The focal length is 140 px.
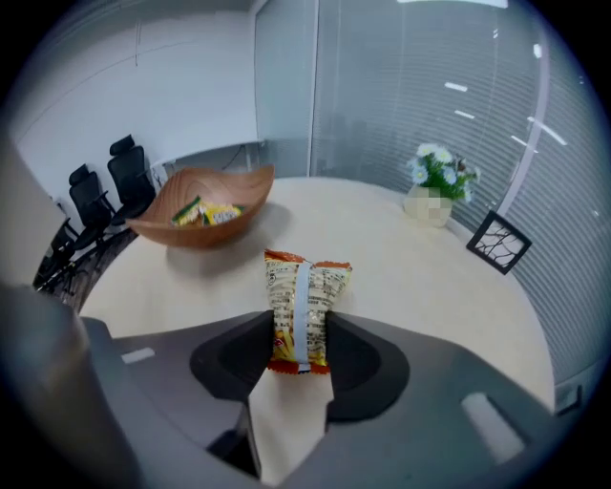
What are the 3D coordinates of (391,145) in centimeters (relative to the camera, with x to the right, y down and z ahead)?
(39.5, -43.2, 51.4)

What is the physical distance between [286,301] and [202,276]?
5.64 inches

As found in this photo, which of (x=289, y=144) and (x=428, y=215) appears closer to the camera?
(x=428, y=215)

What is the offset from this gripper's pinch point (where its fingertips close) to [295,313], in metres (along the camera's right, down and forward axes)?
(0.001, 0.001, -0.005)

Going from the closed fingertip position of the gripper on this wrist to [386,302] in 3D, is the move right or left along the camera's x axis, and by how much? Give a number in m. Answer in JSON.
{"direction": "right", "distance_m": 0.110}

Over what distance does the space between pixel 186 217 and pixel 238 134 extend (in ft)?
6.030

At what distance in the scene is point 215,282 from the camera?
0.556ft

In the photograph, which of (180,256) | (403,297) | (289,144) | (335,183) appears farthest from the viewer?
(289,144)

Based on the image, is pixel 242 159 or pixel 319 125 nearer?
pixel 319 125

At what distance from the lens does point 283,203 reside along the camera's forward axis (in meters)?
0.326

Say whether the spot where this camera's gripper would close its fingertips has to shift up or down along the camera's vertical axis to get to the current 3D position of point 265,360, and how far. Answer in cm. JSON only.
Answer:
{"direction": "down", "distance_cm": 3.7}

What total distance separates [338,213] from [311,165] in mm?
866

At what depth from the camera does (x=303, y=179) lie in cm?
46.6

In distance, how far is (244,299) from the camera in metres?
0.157

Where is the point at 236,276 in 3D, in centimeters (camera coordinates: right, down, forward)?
(-8.9, 4.6, 17.9)

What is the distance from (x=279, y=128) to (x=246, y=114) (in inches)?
26.57

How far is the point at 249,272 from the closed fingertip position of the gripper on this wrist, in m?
0.103

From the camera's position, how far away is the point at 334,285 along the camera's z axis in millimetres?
116

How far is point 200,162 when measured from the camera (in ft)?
4.533

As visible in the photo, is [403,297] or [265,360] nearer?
[265,360]

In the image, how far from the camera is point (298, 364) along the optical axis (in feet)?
0.315

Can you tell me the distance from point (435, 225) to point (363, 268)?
0.278 m

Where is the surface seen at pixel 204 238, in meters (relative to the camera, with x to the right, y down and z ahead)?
(-0.121, -0.005, 0.157)

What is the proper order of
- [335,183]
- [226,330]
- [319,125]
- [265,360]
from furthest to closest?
[319,125] > [335,183] > [265,360] > [226,330]

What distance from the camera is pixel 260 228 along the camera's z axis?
0.255m

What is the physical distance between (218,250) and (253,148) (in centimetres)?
191.6

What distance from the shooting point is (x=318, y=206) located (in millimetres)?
322
